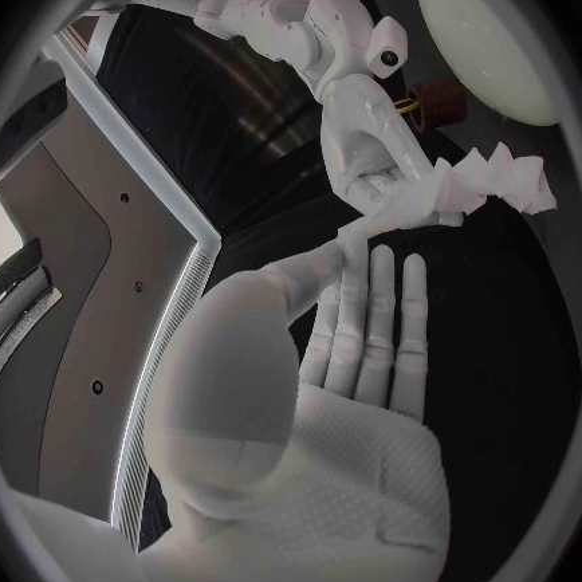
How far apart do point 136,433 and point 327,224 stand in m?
1.533

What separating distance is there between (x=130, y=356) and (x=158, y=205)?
2.905 feet

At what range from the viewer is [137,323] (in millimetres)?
921

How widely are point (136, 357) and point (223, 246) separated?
1031 mm

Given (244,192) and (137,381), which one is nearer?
(137,381)

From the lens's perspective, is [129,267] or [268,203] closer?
[129,267]

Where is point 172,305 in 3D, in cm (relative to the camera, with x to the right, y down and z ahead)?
(-85.5, 7.5, 113.9)

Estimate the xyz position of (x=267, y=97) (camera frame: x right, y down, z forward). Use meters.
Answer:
(-0.124, -0.891, 0.817)

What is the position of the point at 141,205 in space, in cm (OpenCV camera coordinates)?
(-105.6, -50.1, 97.7)

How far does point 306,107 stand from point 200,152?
2.533ft

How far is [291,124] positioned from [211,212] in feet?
3.052

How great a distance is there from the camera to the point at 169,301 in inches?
44.77

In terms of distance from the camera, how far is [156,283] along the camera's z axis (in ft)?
3.479

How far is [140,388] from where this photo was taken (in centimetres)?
85.3

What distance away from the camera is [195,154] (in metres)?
1.084

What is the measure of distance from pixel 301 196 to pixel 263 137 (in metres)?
0.395

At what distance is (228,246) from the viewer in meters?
1.480

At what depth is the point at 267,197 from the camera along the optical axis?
130.6 centimetres

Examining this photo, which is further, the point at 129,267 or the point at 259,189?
the point at 259,189

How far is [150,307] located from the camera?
1.011 m

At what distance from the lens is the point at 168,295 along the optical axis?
3.710 ft
